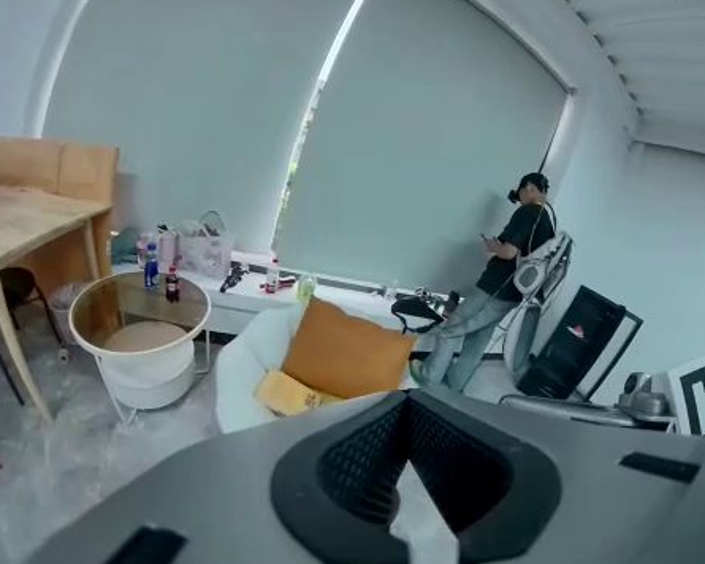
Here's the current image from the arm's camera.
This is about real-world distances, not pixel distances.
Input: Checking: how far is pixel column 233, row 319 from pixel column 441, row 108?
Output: 5.7ft
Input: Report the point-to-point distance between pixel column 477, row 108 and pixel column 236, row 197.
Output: 5.1ft
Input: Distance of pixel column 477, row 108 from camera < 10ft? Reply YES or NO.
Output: YES
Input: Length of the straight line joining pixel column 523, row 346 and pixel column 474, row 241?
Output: 2.8ft
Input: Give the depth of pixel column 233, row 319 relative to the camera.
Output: 4.3ft
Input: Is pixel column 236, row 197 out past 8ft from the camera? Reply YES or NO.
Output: NO
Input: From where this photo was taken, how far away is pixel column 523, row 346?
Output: 4.0ft
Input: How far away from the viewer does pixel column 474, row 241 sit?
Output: 5.4ft
